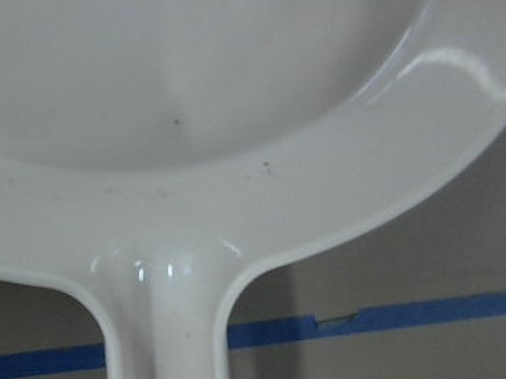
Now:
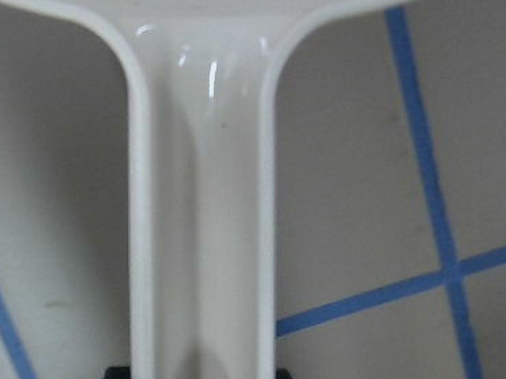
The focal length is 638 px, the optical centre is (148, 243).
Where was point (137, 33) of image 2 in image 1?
moved
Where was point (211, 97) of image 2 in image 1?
moved
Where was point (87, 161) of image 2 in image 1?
out of view
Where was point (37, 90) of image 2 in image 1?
out of view
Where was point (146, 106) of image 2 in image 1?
moved
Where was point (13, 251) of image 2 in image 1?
out of view
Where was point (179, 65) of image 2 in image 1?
moved
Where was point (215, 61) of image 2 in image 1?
moved
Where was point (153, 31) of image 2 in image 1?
moved
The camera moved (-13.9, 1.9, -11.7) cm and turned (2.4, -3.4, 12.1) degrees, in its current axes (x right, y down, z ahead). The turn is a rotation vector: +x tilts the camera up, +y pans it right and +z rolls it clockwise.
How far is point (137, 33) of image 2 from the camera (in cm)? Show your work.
In image 1: it moved, so can't triangulate
Depth by eye: about 14.2 cm
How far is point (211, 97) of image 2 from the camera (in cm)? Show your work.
In image 1: it moved, so can't triangulate
Depth by eye: about 14.6 cm
